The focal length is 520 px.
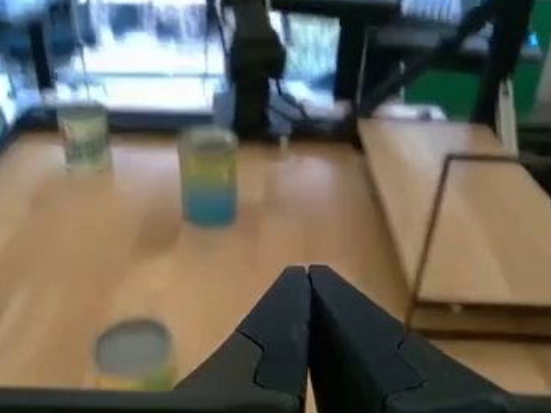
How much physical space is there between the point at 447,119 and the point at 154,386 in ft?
2.082

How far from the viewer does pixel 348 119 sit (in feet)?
2.692

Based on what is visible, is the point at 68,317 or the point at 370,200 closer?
the point at 68,317

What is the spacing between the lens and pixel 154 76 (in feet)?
11.078

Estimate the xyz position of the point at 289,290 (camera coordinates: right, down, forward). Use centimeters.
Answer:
(0.2, 1.5, 9.1)

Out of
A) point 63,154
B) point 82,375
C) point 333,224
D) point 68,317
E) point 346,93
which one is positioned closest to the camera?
point 82,375

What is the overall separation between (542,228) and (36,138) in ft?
2.335

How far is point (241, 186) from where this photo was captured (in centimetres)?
69.6

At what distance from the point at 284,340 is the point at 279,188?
2.056 ft

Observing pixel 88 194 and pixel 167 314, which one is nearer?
pixel 167 314

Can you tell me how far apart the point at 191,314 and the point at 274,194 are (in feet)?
0.802

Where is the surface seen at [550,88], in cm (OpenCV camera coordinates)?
(184.0, -79.1, 351.7)

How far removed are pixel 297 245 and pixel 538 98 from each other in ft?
11.548

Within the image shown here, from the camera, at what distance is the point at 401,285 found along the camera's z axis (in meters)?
0.535

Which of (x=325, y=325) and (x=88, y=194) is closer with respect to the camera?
(x=325, y=325)

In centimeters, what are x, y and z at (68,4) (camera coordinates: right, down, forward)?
(-123.5, -120.4, 299.2)

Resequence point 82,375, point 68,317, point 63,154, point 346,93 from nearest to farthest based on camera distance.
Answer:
point 82,375, point 68,317, point 63,154, point 346,93

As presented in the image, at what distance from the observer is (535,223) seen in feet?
1.844

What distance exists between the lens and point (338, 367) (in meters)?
0.079

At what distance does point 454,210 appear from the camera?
57.7 centimetres

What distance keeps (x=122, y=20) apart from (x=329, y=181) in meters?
2.926

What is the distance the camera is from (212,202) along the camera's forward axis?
585 millimetres

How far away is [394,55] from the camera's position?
1147mm
